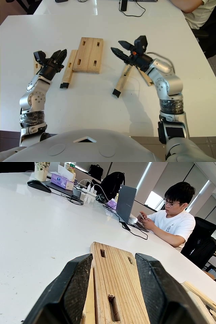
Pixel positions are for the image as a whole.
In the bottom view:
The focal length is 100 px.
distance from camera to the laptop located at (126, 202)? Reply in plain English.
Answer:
Maybe 79.6 cm.
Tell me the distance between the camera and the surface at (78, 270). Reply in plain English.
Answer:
6.9 cm or so.
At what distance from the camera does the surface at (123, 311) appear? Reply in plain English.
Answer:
Roughly 15.0 cm.
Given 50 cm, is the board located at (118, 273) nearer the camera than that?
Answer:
Yes
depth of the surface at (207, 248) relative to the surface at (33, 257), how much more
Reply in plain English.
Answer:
The surface at (207, 248) is 87.4 cm farther back.
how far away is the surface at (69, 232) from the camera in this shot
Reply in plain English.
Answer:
Maybe 30.8 cm.
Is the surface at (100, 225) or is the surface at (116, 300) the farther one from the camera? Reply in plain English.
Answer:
The surface at (100, 225) is further.
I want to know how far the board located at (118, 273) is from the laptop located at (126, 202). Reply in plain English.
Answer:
About 72.2 cm.
